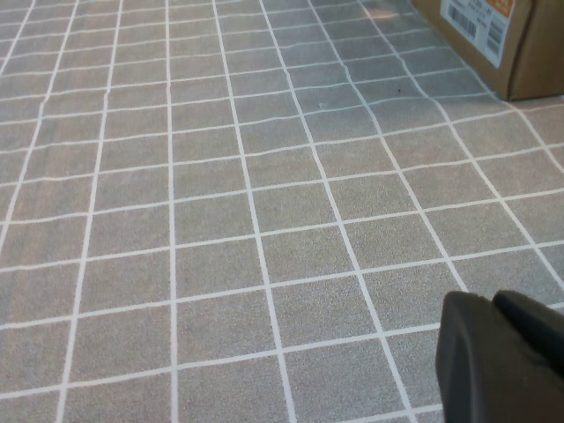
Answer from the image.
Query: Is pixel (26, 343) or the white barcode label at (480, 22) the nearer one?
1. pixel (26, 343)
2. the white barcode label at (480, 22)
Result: 1. pixel (26, 343)
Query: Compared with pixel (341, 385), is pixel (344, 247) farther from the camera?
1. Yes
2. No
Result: 1. Yes
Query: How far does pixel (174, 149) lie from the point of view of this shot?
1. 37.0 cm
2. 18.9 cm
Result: 1. 37.0 cm
